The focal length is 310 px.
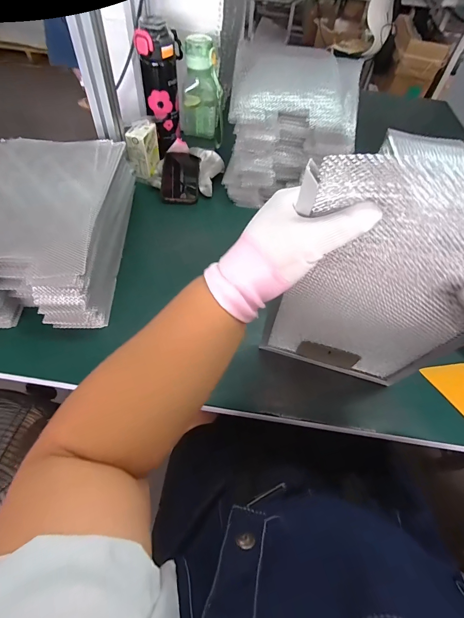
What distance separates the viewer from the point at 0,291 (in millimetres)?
453

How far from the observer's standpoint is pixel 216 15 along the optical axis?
64.3cm

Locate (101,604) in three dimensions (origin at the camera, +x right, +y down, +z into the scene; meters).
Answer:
(-0.064, 0.146, 0.152)

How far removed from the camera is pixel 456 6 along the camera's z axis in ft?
5.824

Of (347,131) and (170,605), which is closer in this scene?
(170,605)

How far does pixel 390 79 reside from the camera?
1.887 meters

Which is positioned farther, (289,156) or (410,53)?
(410,53)

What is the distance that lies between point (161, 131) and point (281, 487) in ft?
2.426

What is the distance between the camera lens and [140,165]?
669mm

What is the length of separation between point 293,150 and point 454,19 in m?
2.218

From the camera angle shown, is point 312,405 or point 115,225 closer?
point 312,405

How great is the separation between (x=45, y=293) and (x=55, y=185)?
0.211m

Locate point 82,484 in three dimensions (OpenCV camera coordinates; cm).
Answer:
(-10.5, 12.4, 21.6)

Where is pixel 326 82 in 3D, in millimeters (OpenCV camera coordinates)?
(177, -424, 576)

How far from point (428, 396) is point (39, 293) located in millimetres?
582

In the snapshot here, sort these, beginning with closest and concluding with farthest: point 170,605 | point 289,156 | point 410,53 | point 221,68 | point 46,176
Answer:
point 170,605 → point 46,176 → point 289,156 → point 221,68 → point 410,53

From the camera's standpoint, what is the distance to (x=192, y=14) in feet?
2.134

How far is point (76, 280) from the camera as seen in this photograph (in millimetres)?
405

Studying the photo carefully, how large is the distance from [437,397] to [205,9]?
860mm

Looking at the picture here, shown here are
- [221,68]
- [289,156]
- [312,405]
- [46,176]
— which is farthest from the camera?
[221,68]

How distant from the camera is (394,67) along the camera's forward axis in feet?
6.134

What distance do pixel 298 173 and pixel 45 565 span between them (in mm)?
662

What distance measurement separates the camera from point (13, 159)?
0.537 meters
